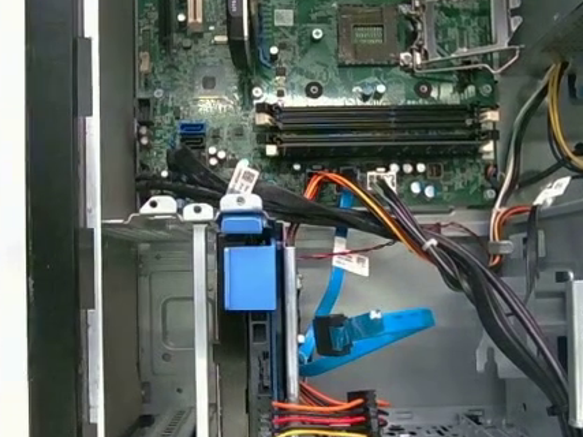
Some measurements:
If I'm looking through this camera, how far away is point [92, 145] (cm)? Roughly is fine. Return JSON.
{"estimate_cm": 21}

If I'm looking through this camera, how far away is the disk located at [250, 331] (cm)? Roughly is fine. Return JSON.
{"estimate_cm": 22}

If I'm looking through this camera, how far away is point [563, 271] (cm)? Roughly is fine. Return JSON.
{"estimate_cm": 29}

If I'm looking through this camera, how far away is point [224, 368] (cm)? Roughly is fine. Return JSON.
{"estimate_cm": 22}

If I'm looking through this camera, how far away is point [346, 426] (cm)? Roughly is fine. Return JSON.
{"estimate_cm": 22}

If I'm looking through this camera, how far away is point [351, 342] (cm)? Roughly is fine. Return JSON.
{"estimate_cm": 26}

